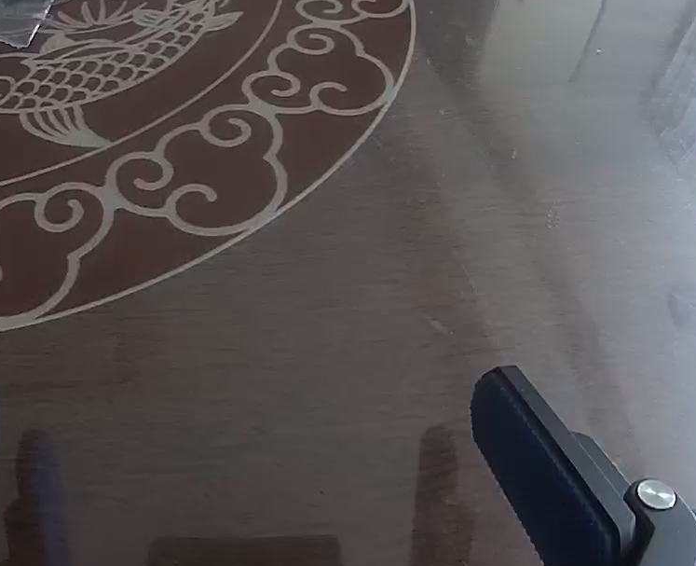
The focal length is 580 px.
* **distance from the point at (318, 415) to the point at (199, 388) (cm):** 3
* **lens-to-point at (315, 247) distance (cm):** 15
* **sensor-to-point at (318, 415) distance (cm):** 13
